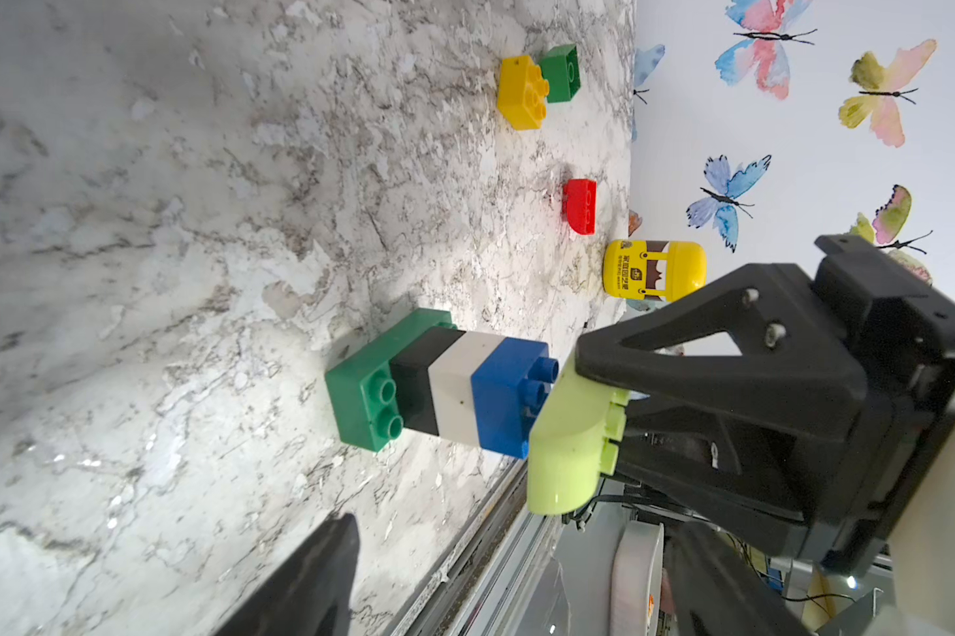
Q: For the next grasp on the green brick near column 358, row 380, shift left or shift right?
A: Left.
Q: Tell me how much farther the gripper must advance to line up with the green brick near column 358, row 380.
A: ~0.071m.
